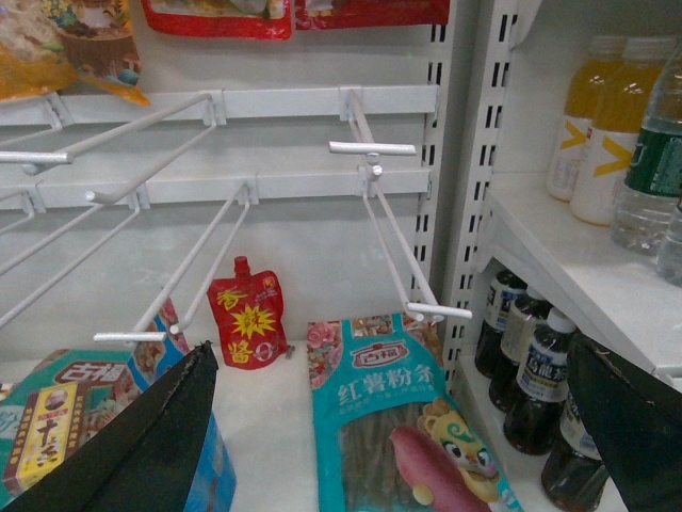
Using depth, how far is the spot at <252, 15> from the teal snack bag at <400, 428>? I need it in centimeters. around 45.6 centimeters
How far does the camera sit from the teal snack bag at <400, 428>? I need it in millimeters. around 470 millimeters
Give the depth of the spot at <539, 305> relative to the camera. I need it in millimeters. around 532 millimeters
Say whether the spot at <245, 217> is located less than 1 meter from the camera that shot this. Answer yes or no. yes
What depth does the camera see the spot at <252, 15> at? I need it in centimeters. around 42.2 centimeters
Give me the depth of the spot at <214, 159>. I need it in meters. around 0.515 meters
